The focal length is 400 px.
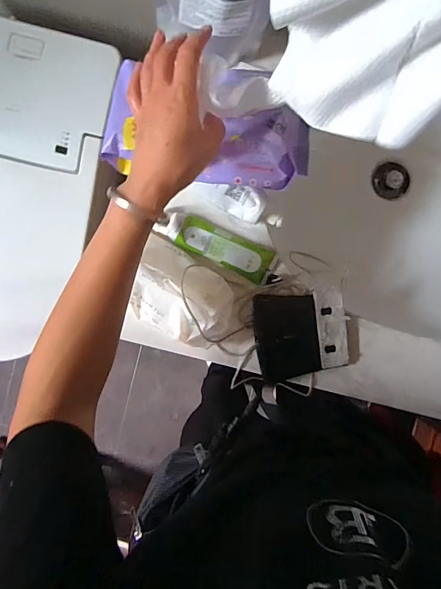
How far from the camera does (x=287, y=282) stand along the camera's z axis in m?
0.541

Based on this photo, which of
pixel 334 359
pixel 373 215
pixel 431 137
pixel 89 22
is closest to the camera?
pixel 334 359

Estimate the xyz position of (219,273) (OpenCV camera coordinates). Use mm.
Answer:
(-1, -27, 530)

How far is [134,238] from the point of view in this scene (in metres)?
0.336

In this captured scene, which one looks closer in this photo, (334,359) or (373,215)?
(334,359)

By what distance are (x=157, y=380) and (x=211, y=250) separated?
3.310 feet

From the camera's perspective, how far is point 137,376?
1404mm

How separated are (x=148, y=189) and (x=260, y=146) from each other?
7.03 inches

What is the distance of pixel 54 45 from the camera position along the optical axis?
775 millimetres

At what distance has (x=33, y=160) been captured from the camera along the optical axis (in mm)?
803

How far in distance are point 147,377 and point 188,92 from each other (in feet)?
3.966

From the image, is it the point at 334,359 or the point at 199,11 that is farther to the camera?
the point at 334,359

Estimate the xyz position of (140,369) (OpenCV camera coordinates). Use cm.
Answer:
(-28.3, 26.2, 140.7)

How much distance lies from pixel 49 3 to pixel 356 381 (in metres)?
1.067

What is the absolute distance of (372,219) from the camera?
751mm

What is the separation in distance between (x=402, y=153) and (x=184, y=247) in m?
0.442

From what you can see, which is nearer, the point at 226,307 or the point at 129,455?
the point at 226,307

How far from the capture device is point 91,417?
0.354m

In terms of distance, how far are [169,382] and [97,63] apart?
39.92 inches

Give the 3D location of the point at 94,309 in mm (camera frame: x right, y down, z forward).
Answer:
(-105, 12, 328)

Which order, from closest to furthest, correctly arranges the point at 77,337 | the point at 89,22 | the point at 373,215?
the point at 77,337 < the point at 373,215 < the point at 89,22

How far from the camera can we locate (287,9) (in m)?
0.250

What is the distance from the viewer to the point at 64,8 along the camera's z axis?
3.070ft
